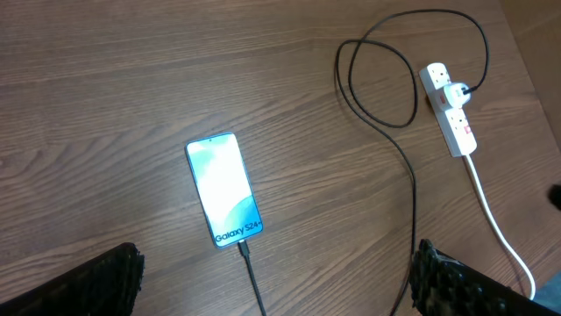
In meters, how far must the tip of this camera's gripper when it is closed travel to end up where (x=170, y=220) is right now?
0.34

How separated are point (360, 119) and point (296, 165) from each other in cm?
16.6

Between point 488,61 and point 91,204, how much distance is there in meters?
0.92

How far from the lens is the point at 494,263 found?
1.980ft

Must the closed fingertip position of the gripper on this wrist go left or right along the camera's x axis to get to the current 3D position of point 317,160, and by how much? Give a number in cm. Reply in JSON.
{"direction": "right", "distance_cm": 6.4}

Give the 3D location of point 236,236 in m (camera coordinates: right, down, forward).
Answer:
(-0.065, 0.112, 0.411)

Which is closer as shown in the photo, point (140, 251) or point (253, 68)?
point (140, 251)

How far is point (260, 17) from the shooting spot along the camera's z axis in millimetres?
504

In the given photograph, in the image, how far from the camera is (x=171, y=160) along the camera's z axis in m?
0.41

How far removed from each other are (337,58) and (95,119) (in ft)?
1.38

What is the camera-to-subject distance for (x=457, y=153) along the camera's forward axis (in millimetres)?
601

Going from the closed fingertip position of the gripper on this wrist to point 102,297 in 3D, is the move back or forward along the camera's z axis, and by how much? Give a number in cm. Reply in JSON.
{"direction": "back", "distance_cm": 1.7}

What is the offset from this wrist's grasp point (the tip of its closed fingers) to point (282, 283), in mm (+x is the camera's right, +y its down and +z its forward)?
(3, 155, 337)

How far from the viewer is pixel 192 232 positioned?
399 mm

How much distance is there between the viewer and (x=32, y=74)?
1.196 feet

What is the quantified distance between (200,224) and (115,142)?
16.0 cm

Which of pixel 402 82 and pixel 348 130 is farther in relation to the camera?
pixel 402 82

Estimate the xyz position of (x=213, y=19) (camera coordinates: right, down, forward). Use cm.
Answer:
(-11.3, -23.0, 47.1)

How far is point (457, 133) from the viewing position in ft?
1.96

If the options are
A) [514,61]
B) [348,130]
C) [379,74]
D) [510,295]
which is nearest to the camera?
[510,295]

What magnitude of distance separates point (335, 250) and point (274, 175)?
162 mm

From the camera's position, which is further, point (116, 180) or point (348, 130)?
point (348, 130)

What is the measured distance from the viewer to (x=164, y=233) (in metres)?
0.39

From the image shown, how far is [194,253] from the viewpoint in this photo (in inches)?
15.54

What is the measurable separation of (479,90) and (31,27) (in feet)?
2.88

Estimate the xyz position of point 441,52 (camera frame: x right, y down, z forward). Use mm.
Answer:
(377, -250, 666)

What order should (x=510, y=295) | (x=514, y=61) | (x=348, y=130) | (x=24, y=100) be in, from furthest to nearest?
(x=514, y=61) → (x=348, y=130) → (x=24, y=100) → (x=510, y=295)
